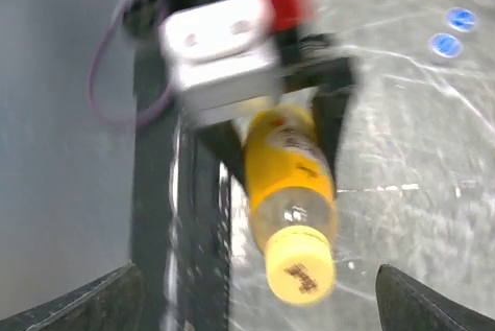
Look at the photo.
In the direction the gripper is pointing, would moving 10 centimetres leave the fingertips short of the yellow bottle at x=288, y=173? Yes or no?
=> No
Which horizontal side of the small round yellow cap at x=299, y=257 does the robot's hand occupy in the photo?
=> Left
The small round yellow cap at x=299, y=257 stays where it is. Does the yellow bottle at x=288, y=173 need to move up or down in the image to get there?
=> Down
If the yellow bottle at x=288, y=173 moves to the left, does it get farther from the gripper? Yes or no?
=> No
